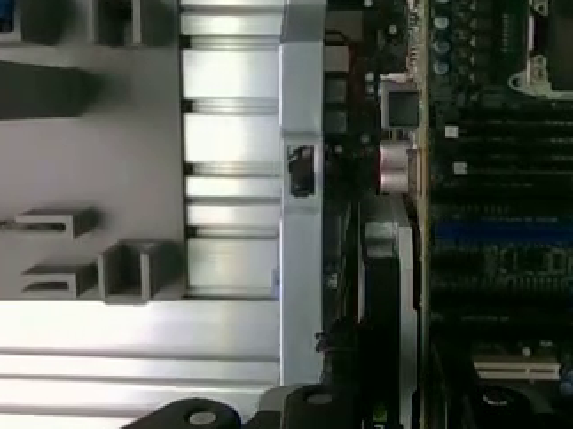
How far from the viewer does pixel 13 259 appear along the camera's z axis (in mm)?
474

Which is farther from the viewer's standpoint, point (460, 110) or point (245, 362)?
point (245, 362)

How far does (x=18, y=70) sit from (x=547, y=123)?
0.291 meters

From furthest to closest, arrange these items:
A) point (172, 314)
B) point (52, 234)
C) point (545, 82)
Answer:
point (172, 314) → point (52, 234) → point (545, 82)

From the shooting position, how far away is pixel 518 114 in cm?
39.6

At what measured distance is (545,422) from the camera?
0.105 m

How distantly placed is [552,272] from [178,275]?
0.232 meters

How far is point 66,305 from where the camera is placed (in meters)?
0.480

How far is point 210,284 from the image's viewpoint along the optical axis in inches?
18.31

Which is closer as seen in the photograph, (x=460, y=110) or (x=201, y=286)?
(x=460, y=110)

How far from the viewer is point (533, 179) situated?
40.1 centimetres

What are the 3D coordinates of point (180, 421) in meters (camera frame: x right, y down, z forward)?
(-0.015, 0.029, 0.104)

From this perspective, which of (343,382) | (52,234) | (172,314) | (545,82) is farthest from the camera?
(172,314)

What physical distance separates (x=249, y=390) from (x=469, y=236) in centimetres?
17.6

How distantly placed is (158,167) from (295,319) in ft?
0.669

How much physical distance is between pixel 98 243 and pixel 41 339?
7.8 cm

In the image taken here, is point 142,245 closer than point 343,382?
No

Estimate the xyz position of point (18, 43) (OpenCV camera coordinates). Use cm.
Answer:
(-16.1, -10.4, 42.8)

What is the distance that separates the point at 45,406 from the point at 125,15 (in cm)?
26.4

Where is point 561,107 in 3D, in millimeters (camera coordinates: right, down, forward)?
(161, -62, 392)

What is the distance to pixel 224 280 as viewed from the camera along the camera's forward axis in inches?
18.23

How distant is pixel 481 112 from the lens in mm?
398

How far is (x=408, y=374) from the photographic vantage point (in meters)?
0.147
